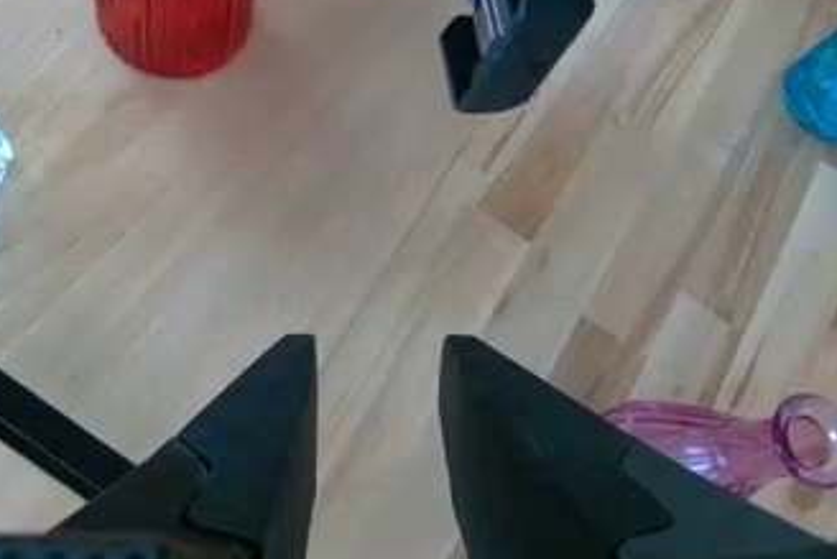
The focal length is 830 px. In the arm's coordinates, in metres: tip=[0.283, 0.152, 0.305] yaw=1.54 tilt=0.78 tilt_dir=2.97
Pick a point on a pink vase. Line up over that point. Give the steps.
Pink vase: pixel (743, 453)
Going straight down, the gripper lands at: (247, 538)
Offset right in the picture ≈ 0.191 m
Offset up in the picture ≈ 0.027 m
Picture right, in the arm's axes = (cos(yaw), sin(yaw)) = (cos(1.54), sin(1.54)) = (0.031, 1.000)
Picture up, in the arm's axes = (-sin(yaw), cos(yaw)) = (-1.000, 0.031)
Move = offset right × picture right + offset up × picture up = 0.191 × (0.031, 1.000) + 0.027 × (-1.000, 0.031) = (-0.021, 0.192) m
Goal = tip + move = (0.283, 0.152) + (-0.021, 0.192) = (0.262, 0.344) m
Distance to move = √((-0.021)² + 0.192²) = 0.193 m
Lined up before moving (within 0.02 m)? 0.193 ≥ 0.02, so no
